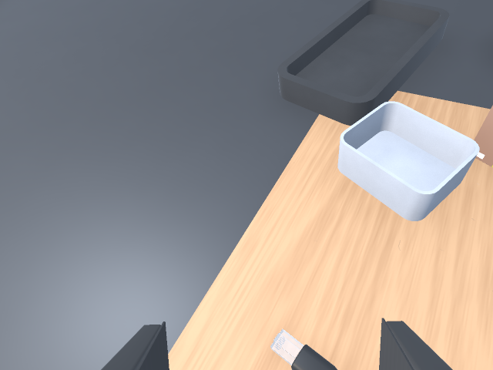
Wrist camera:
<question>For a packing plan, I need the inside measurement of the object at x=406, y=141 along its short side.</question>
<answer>6.1 cm</answer>
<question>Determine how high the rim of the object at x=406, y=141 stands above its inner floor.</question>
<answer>3.0 cm</answer>
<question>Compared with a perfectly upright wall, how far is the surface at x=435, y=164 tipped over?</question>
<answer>90°</answer>
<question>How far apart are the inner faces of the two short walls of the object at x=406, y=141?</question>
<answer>7.5 cm</answer>
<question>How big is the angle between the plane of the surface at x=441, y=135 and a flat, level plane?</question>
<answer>90°</answer>
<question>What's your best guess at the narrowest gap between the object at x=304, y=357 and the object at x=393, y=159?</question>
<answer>11.1 cm</answer>
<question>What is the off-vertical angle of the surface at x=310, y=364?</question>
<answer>90°</answer>
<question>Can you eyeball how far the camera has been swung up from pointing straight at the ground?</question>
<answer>40°</answer>
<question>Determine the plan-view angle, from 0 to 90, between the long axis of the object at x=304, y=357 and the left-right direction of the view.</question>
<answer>40°</answer>
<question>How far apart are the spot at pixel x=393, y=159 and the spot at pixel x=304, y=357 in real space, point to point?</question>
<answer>16.5 cm</answer>
